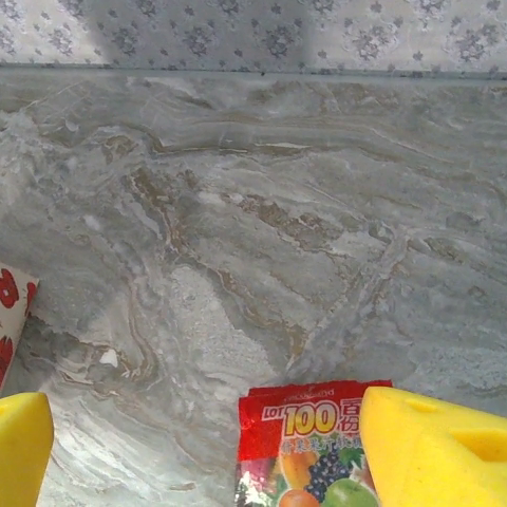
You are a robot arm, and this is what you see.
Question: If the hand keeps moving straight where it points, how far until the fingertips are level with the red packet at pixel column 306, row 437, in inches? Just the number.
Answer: 6.1

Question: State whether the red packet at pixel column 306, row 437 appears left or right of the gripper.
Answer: right

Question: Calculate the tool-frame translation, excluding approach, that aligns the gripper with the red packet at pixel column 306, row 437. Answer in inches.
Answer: right by 3.2, then down by 7.5

